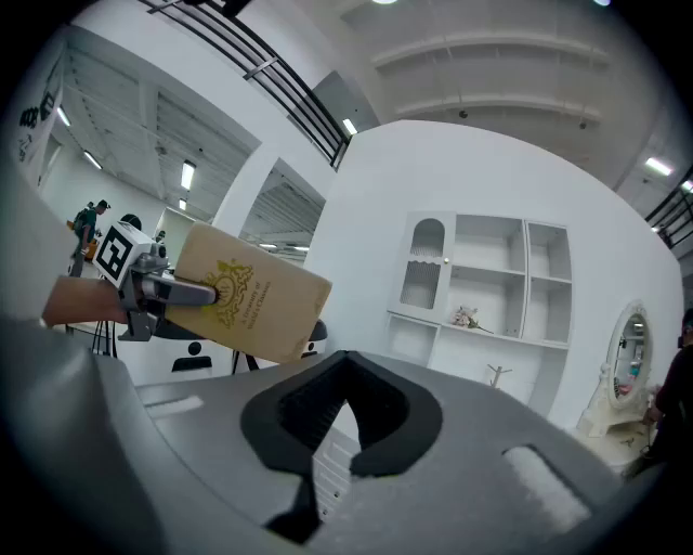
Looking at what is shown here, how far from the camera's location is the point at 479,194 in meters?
0.94

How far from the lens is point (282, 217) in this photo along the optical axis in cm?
300.1

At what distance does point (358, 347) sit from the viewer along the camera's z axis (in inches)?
44.84

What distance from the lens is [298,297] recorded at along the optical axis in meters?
0.22

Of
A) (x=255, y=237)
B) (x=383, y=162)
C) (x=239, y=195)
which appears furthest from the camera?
(x=255, y=237)

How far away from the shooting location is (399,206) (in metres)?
1.27

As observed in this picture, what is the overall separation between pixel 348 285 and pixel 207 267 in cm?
118.6

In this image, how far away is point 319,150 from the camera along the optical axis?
1.81 m

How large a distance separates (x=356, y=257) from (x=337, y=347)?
0.75 metres

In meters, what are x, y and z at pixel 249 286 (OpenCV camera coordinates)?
(-0.128, 0.017, 0.195)

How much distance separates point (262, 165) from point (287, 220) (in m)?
2.01

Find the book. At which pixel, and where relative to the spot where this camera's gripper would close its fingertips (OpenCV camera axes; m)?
(250,292), offset (-0.120, -0.029, 0.090)

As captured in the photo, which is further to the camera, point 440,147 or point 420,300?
point 440,147

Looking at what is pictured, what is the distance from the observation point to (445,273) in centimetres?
75.6

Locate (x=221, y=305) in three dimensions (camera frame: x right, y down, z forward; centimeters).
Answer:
(-16.5, 4.1, 18.2)

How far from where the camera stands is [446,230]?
80.3 cm

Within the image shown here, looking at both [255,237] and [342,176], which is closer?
[342,176]

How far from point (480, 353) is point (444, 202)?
3.468ft
